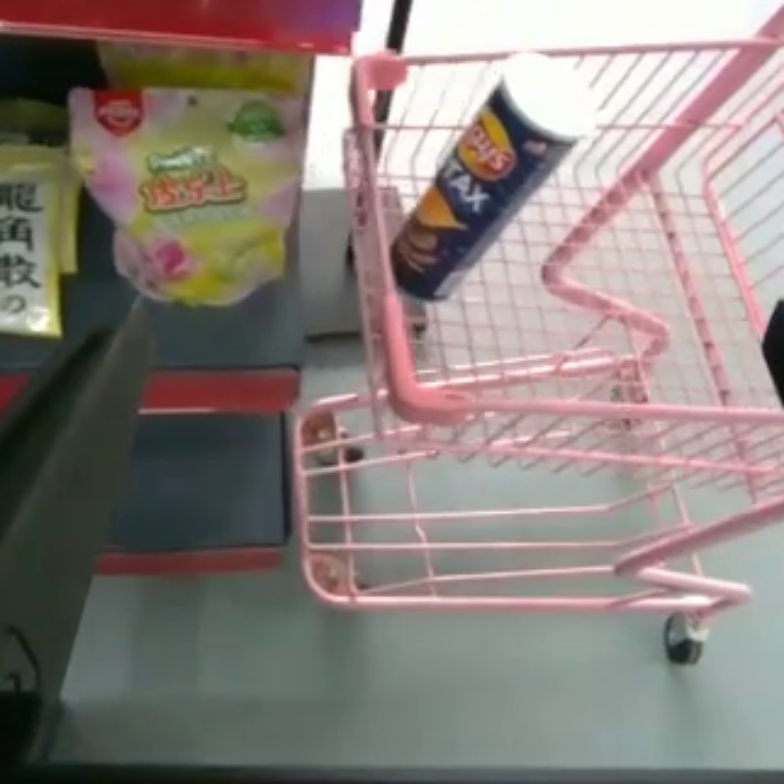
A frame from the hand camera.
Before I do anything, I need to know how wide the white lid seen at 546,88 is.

Around 6.6 centimetres.

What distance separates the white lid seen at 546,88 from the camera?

Around 48.6 centimetres.

